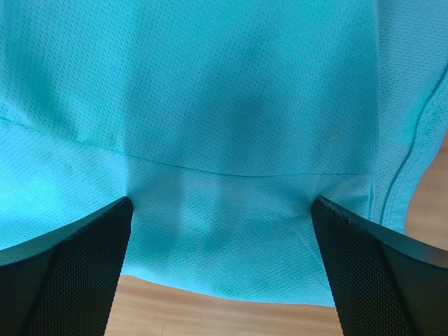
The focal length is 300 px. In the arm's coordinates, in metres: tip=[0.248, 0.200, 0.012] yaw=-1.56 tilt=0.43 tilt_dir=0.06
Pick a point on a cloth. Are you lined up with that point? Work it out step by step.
Cloth: pixel (219, 108)
Going straight down, the gripper lands at: (223, 201)
Gap right in the picture ≈ 0.000 m
Gap up in the picture ≈ 0.047 m
Picture right, in the arm's axes = (cos(yaw), sin(yaw)) = (cos(-1.56), sin(-1.56)) = (0.011, -1.000)
Picture up, in the arm's axes = (-sin(yaw), cos(yaw)) = (1.000, 0.011)
Move = gap right × picture right + gap up × picture up = 0.000 × (0.011, -1.000) + 0.047 × (1.000, 0.011) = (0.047, 0.001) m
Target = tip + move = (0.248, 0.200) + (0.047, 0.001) = (0.295, 0.201) m
Length of the move = √(0.047² + 0.001²) = 0.047 m
Lined up (within 0.02 m)? 0.047 ≥ 0.02, so no
